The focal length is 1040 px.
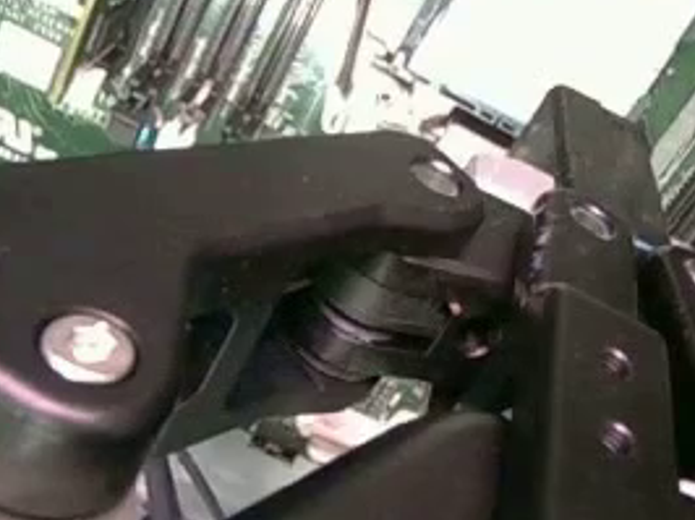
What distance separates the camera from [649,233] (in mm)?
136

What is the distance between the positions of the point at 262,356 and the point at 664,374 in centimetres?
4.2

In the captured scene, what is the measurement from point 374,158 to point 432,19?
0.332 ft

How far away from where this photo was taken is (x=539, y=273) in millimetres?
110

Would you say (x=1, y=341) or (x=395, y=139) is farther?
(x=395, y=139)

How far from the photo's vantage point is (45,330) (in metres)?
0.075

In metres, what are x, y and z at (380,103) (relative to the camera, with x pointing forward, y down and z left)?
(0.222, -0.034, -0.007)

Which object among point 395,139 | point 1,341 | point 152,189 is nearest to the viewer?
point 1,341

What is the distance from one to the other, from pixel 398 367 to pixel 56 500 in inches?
1.91

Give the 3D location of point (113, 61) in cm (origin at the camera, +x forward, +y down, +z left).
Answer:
(21.9, -4.1, 4.7)

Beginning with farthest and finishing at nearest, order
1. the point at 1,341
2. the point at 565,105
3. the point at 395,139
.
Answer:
the point at 565,105, the point at 395,139, the point at 1,341

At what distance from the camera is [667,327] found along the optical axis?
0.388ft

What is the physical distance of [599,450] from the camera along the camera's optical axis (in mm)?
82

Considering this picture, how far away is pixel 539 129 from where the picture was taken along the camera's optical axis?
0.519 ft

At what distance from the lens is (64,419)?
0.070m

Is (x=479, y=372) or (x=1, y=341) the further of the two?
(x=479, y=372)

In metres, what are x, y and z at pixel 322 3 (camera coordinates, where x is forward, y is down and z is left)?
(0.215, -0.053, 0.005)

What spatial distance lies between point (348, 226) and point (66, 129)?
156 millimetres

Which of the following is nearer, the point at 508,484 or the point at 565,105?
the point at 508,484

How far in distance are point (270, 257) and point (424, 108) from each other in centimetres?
13.0

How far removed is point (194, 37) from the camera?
222mm

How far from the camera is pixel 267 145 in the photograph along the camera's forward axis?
108 millimetres
